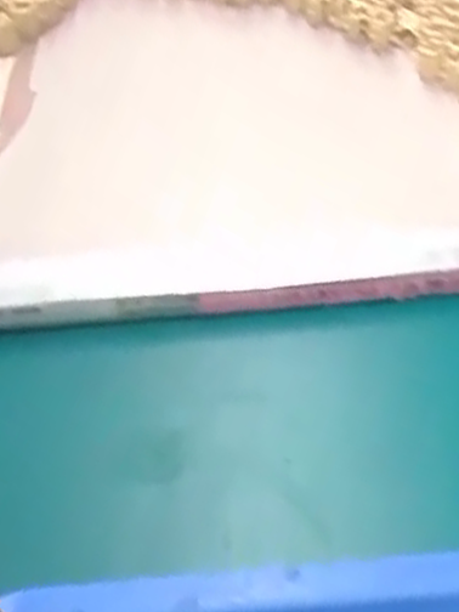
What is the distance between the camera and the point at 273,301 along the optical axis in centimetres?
46.3

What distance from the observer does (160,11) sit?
0.632m

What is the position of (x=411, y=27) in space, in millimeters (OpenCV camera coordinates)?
(114, -175, 579)

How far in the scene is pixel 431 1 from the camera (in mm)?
583

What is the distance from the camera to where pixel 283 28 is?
0.615 m

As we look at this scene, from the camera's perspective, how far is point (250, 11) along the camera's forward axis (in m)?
0.622

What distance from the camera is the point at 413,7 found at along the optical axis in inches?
23.15

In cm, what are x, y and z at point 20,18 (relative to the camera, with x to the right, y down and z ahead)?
(-13.0, -18.2, 61.4)

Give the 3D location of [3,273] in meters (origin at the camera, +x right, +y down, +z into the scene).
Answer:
(-0.107, -0.016, 0.472)

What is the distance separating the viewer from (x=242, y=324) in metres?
0.472

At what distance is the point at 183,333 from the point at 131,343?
2.6cm

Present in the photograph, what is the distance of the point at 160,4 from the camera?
0.633m

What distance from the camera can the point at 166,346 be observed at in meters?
0.470
